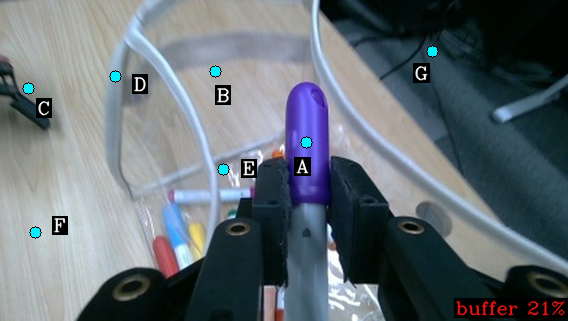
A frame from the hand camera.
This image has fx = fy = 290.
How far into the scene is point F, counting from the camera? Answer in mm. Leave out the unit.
280
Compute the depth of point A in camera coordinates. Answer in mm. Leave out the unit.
103
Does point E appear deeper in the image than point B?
No.
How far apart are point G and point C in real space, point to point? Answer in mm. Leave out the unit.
1767
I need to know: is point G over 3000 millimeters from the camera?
No.
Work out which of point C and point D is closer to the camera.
point D
